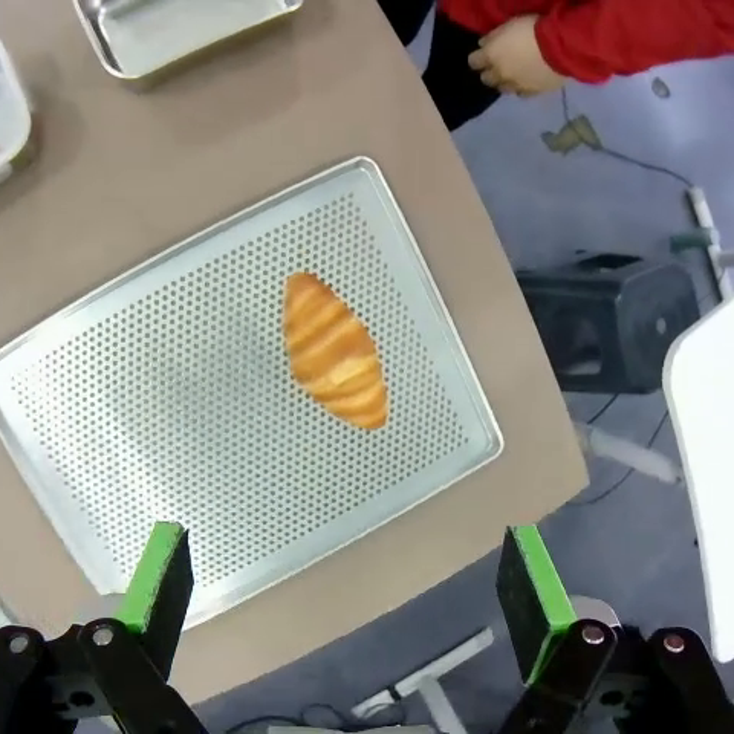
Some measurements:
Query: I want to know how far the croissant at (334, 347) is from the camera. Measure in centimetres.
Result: 43.6 centimetres
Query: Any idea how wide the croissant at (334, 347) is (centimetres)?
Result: 6.9 centimetres
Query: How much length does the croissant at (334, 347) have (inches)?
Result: 5.2 inches
